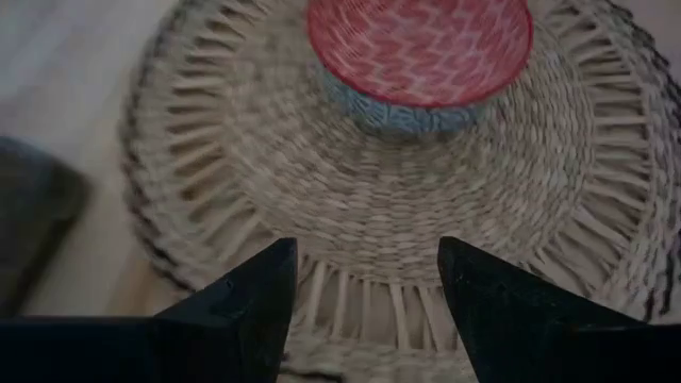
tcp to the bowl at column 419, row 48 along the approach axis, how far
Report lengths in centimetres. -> 10.0 centimetres
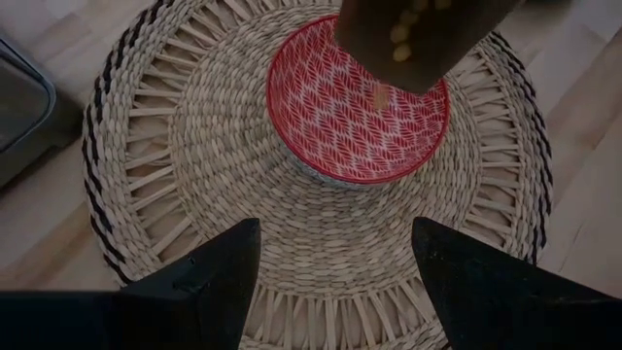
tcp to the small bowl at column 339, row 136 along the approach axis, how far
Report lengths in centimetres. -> 10.6 centimetres
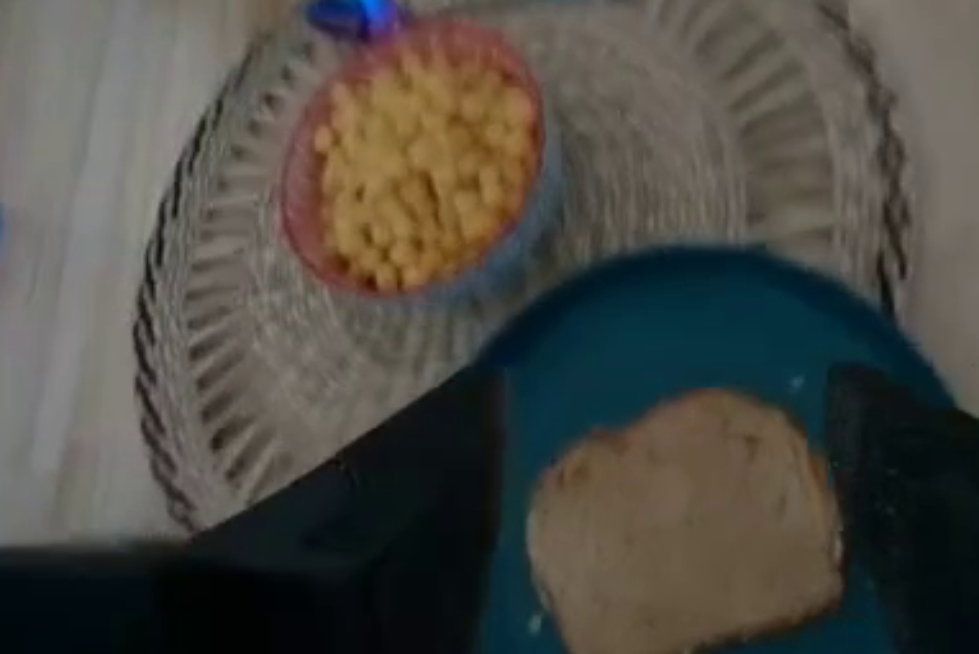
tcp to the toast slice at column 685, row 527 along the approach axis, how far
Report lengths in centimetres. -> 14.6 centimetres
